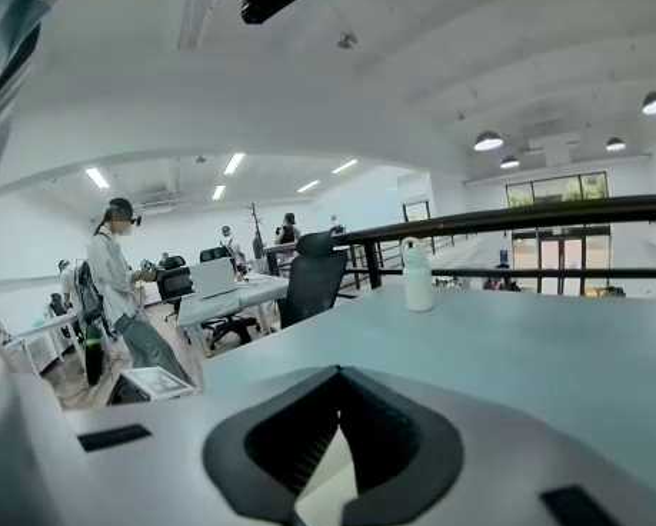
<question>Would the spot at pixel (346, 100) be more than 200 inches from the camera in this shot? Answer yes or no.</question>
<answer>No</answer>
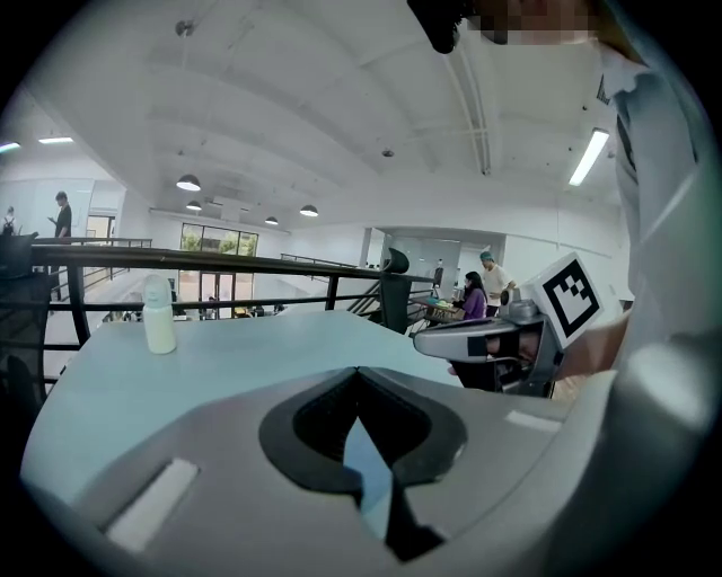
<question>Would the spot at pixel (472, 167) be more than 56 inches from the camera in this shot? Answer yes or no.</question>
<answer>Yes</answer>
